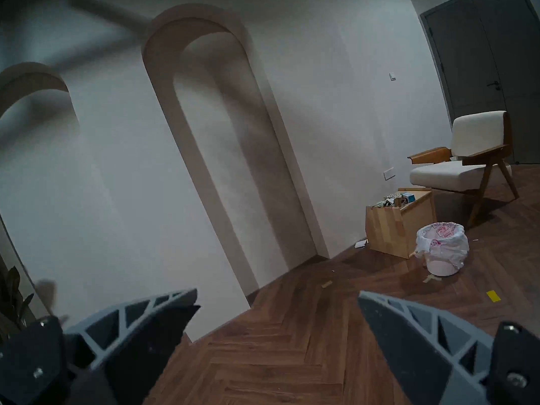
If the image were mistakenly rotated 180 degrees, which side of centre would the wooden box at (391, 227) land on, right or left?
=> left
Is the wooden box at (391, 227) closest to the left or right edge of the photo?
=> right
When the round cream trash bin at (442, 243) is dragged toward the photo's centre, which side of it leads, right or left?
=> left
